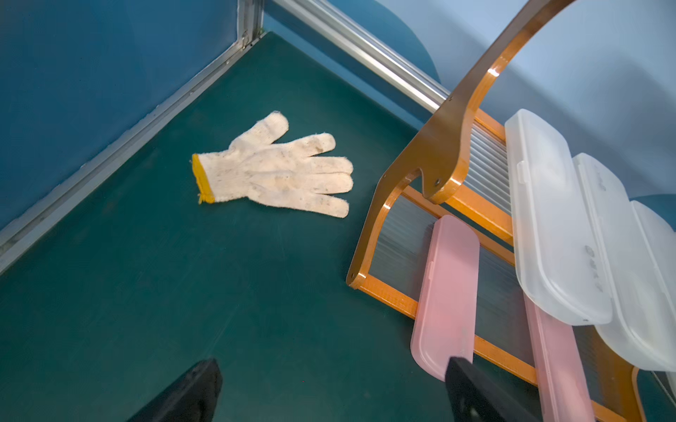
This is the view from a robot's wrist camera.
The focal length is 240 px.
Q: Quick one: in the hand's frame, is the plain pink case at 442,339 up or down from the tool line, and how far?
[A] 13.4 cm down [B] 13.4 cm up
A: A
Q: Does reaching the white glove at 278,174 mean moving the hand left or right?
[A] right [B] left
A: B
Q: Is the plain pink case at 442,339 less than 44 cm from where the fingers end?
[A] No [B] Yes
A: B
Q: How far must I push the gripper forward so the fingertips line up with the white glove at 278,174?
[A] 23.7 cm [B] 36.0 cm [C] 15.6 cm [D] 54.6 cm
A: A
